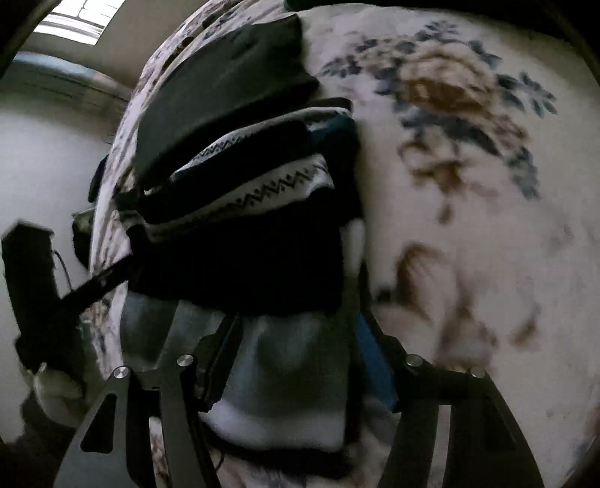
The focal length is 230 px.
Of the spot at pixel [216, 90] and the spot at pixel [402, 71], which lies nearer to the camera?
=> the spot at pixel [402, 71]
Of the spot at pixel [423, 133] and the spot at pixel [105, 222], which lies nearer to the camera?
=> the spot at pixel [423, 133]
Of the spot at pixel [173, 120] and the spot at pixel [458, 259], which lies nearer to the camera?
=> the spot at pixel [458, 259]
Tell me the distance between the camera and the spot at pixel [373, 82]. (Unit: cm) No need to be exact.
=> 17 centimeters
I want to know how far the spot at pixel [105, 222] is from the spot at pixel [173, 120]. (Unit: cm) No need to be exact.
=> 40 centimeters
